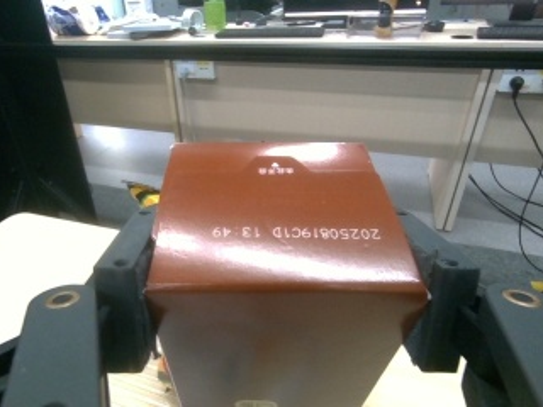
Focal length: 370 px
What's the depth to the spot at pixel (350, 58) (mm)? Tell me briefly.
The distance from the camera to the spot at pixel (350, 58) is 901 millimeters.

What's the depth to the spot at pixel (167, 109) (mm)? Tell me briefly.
The distance from the camera to the spot at pixel (167, 109) is 1599 millimeters.

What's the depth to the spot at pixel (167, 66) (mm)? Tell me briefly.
The distance from the camera to the spot at pixel (167, 66) is 1485 millimeters.

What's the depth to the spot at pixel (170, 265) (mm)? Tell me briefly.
The distance from the camera to the spot at pixel (170, 265) is 74 millimeters.

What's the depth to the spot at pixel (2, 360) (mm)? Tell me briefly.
The distance from the camera to the spot at pixel (2, 360) is 61 millimeters.

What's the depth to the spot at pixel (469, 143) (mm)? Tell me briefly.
The distance from the camera to the spot at pixel (469, 143) is 1365 millimeters.

